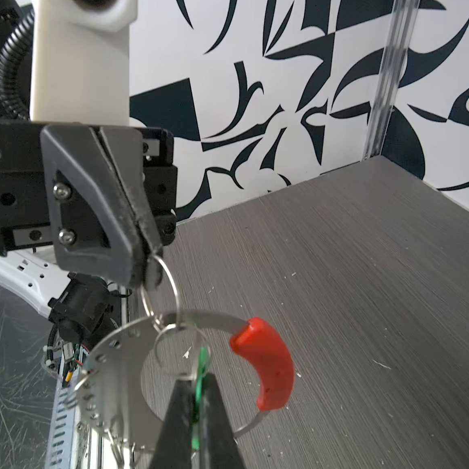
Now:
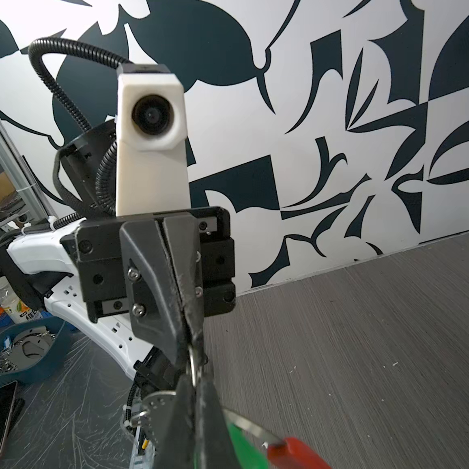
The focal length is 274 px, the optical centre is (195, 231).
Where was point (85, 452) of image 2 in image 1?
[3, 398]
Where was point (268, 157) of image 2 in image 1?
[187, 81]
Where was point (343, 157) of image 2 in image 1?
[260, 86]
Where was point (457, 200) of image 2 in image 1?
[350, 134]
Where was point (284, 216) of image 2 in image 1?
[205, 147]
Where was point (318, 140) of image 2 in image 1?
[236, 65]
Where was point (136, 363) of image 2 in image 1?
[51, 300]
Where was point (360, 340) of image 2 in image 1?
[268, 258]
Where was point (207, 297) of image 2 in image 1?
moved
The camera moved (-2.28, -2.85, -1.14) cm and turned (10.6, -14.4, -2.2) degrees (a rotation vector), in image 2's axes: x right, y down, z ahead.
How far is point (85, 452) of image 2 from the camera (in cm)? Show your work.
Same point in image 1: (3, 398)
Lens distortion: small, but non-square pixels can throw off triangulation
Estimated depth ≈ 49.8 cm
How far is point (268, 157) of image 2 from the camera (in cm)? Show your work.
Same point in image 1: (187, 81)
Lens distortion: small, but non-square pixels can throw off triangulation
Estimated depth ≈ 61.8 cm
